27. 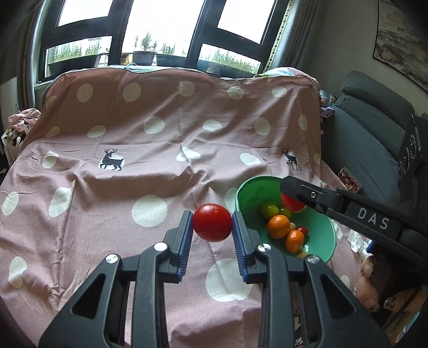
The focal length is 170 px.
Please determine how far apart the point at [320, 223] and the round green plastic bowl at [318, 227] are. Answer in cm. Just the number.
0.8

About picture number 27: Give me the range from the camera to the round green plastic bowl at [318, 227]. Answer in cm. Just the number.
27.5

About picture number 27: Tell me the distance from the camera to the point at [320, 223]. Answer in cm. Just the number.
27.5

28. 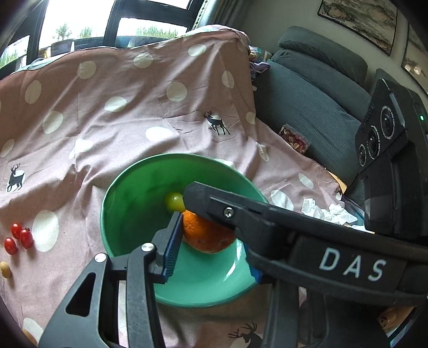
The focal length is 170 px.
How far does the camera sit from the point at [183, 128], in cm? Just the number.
43.6

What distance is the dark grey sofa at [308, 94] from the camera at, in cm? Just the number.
57.8

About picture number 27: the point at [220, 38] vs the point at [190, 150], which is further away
point at [220, 38]

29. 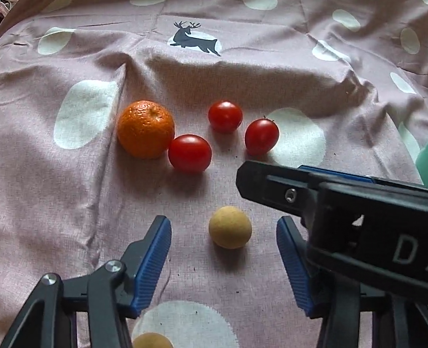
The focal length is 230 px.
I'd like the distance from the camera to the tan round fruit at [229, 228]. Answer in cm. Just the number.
13.6

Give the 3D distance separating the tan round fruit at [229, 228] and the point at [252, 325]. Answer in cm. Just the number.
6.7

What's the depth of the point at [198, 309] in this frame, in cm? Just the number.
12.6

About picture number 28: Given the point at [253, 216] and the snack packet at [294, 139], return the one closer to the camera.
point at [253, 216]

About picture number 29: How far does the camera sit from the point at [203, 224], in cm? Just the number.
15.5

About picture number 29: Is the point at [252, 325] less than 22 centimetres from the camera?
Yes.

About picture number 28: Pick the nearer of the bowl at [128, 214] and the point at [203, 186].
point at [203, 186]

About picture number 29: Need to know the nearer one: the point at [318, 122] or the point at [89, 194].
point at [89, 194]

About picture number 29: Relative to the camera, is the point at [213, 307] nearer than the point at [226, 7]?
Yes.

